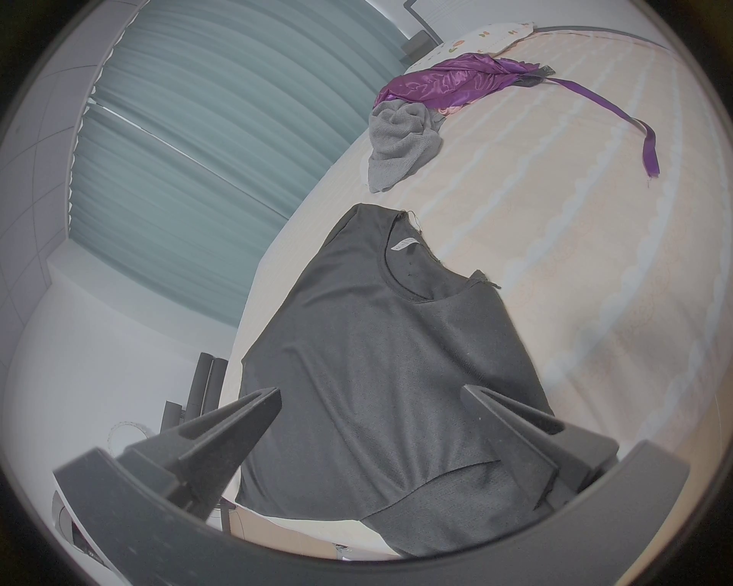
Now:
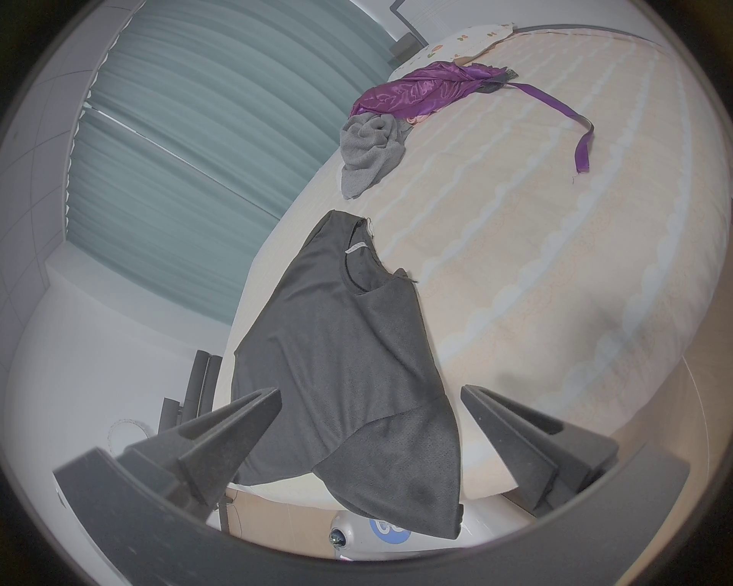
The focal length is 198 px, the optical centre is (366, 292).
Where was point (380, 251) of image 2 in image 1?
[436, 249]
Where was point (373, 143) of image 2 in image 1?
[409, 130]
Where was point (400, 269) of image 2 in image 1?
[477, 271]
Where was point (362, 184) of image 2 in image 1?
[395, 175]
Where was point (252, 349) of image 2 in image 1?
[263, 359]
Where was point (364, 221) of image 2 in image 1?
[405, 215]
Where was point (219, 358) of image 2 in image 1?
[224, 362]
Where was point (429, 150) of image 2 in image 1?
[475, 139]
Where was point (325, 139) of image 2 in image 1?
[335, 137]
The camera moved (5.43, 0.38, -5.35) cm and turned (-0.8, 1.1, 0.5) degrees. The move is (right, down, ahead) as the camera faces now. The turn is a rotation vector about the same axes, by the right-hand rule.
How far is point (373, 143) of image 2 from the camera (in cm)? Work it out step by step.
In image 1: (409, 130)
Lens distortion: too large to triangulate
Depth by eye ≈ 33.9 cm
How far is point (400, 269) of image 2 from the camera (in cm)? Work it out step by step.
In image 1: (477, 271)
Lens distortion: too large to triangulate
Depth by eye ≈ 21.7 cm
